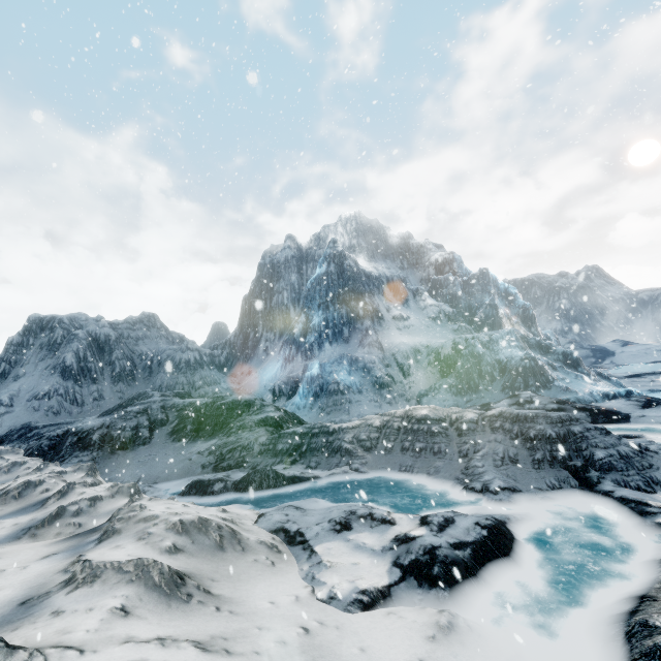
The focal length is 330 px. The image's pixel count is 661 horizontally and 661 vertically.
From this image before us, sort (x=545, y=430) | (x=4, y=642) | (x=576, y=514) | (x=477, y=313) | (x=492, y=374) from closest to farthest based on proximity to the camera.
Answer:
(x=4, y=642) → (x=576, y=514) → (x=545, y=430) → (x=492, y=374) → (x=477, y=313)

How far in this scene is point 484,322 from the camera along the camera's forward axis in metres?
37.2

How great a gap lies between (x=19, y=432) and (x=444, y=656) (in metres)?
27.8

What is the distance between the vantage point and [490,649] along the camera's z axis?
3838 millimetres

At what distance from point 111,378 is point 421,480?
2911 cm

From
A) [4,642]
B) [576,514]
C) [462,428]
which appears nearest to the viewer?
[4,642]

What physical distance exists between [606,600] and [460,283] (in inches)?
1625

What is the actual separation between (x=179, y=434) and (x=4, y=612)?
40.7 ft

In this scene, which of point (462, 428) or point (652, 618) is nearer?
point (652, 618)

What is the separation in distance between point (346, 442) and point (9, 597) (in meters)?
9.34

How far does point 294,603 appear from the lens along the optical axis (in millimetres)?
4402

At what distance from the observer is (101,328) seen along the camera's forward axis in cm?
3114

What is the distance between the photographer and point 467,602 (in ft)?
15.1

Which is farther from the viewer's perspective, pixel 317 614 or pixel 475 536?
pixel 475 536

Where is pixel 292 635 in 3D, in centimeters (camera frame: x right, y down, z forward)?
(-42, 340, 368)

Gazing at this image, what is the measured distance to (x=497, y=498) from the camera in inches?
297

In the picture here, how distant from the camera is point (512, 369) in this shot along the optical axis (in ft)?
71.6

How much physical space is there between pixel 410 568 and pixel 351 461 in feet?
20.7

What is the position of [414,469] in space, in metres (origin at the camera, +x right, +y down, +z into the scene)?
(2.58, 4.27, 10.15)

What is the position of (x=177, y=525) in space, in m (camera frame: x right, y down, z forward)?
(-2.64, 3.35, 5.69)

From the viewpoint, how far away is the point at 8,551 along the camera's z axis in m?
5.79

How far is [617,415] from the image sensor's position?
1406cm

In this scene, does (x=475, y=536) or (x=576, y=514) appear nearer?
(x=475, y=536)
